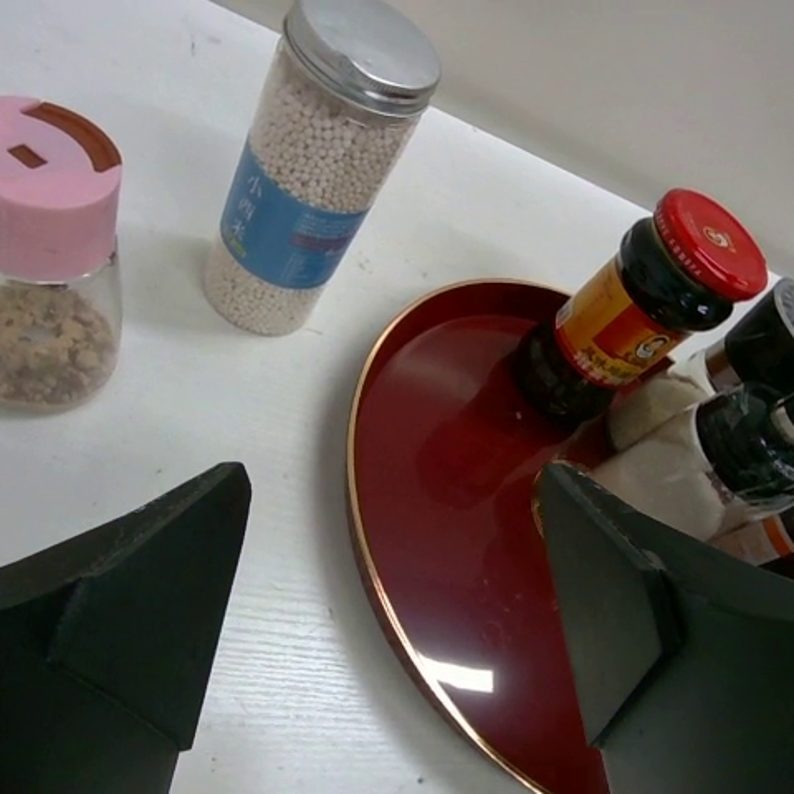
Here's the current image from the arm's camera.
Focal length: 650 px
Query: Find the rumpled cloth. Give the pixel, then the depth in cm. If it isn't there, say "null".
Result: null
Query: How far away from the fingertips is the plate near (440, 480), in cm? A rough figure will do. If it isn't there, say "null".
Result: 18
